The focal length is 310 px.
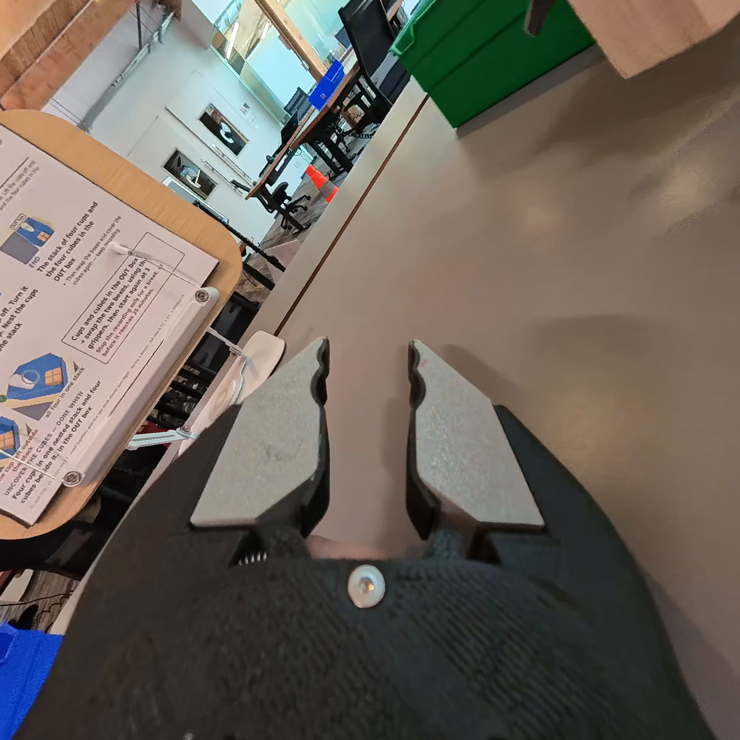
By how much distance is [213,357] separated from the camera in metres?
1.740

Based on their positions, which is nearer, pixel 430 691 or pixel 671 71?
pixel 430 691

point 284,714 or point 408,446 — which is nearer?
point 284,714

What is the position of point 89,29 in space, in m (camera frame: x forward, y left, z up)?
(4.255, 3.843, 4.661)

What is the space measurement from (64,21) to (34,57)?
0.625m

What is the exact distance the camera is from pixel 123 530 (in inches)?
2.39

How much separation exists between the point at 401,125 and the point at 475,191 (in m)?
0.378

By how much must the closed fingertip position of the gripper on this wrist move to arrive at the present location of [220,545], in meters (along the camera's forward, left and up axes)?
(-0.094, 0.028, -0.048)

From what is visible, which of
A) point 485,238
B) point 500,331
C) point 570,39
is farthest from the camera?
point 570,39

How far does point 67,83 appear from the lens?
449.0 cm

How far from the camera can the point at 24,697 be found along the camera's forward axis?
19.0cm

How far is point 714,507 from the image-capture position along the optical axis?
0.092 meters

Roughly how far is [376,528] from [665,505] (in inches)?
4.80

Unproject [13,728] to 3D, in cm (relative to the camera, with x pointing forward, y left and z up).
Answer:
(17.7, 20.3, -20.4)

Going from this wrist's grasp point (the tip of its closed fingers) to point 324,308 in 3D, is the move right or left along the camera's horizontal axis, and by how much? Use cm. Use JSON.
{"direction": "left", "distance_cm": 5.5}

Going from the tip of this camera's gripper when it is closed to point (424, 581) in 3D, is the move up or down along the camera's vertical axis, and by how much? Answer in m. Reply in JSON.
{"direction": "down", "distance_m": 0.049}

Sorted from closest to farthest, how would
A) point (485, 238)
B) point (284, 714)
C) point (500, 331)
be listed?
point (284, 714)
point (500, 331)
point (485, 238)

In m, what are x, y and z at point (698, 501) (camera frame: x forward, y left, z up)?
(0.095, -0.100, -0.040)

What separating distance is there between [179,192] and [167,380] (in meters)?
1.658

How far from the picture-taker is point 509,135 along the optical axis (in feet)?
0.905

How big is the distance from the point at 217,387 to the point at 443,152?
0.458 m

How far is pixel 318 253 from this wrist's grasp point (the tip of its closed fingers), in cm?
40.0

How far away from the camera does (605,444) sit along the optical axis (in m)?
0.117

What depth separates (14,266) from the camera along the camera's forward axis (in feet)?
0.884

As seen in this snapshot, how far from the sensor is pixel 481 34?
0.896ft

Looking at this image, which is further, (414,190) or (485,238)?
(414,190)

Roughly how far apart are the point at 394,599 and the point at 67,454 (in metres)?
0.355
